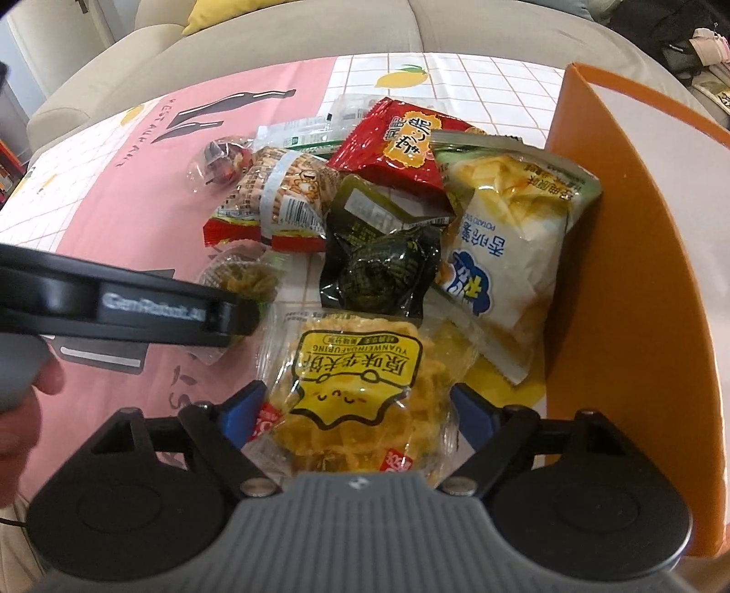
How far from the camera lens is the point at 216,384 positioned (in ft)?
0.584

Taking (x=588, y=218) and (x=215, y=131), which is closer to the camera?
(x=588, y=218)

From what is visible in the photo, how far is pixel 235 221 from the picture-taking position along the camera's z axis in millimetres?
188

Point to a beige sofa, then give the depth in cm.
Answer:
(273,41), 45.6 cm

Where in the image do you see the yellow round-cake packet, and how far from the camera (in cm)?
(356, 378), 12.6 cm

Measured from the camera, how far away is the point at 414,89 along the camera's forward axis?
0.313 metres

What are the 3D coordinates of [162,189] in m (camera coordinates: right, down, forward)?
(-0.189, -0.112, 0.272)

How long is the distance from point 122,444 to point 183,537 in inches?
1.63

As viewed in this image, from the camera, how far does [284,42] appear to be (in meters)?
0.447

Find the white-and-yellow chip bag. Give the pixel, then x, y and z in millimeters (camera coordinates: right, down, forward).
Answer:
[507, 255], at (61, -22, 132)

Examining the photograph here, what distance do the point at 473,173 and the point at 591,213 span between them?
5.8 cm

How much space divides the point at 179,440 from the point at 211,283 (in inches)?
4.43

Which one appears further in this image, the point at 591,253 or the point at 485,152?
the point at 485,152

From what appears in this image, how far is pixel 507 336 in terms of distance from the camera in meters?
0.149

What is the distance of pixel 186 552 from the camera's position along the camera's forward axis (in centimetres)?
3.8

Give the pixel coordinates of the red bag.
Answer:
(397,146)

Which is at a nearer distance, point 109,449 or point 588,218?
point 109,449

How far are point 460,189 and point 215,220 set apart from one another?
0.456ft

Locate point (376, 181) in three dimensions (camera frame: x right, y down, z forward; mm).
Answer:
(10, -81, 209)

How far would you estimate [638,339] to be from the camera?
8.1 centimetres

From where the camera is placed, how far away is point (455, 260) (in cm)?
15.8

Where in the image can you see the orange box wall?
(629, 273)

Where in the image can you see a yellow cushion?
[214,11]
